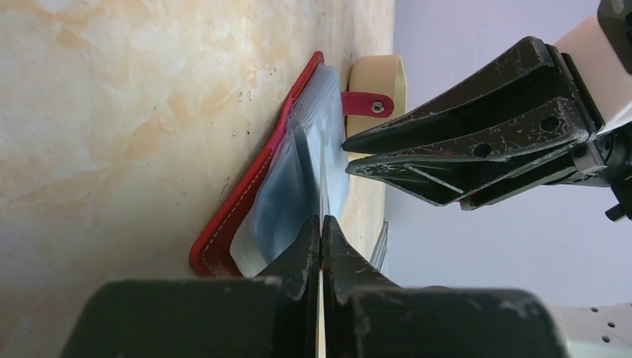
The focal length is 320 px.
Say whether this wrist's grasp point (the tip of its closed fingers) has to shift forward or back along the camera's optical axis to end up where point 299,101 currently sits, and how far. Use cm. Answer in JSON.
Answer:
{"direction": "forward", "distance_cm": 2.7}

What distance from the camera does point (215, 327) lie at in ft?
0.098

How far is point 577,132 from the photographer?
15.1 cm

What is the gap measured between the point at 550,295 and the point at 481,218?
22.6 cm

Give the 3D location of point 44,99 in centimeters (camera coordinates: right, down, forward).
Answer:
(-5.4, -1.6, 6.2)

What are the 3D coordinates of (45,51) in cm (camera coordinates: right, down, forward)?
(-5.4, -2.5, 6.2)

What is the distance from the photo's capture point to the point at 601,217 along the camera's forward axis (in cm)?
65.4

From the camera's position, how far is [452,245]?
763mm

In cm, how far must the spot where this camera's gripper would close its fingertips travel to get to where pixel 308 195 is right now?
2.1

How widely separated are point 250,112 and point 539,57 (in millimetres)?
152

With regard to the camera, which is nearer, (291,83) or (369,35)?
(291,83)

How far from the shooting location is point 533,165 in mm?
180

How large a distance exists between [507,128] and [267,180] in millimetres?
128

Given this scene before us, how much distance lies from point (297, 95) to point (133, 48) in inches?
4.13

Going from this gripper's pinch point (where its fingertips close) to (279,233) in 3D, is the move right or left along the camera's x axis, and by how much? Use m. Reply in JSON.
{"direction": "left", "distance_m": 0.019}

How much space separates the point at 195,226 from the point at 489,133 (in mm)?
155

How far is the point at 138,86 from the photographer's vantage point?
0.083 metres

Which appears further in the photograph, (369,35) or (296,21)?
(369,35)

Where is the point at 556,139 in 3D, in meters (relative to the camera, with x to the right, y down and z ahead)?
(0.114, -0.019, 0.154)

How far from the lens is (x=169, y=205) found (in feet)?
0.317

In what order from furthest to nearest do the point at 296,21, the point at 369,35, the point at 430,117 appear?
the point at 369,35 > the point at 430,117 > the point at 296,21

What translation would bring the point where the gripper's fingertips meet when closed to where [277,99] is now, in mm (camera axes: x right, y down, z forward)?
(-22, -59, 12)

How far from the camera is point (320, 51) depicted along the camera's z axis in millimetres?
213

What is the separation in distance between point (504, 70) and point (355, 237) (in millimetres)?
266

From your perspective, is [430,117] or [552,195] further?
[552,195]

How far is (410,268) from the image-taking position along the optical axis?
2.656 feet

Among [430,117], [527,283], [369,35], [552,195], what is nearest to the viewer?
[430,117]
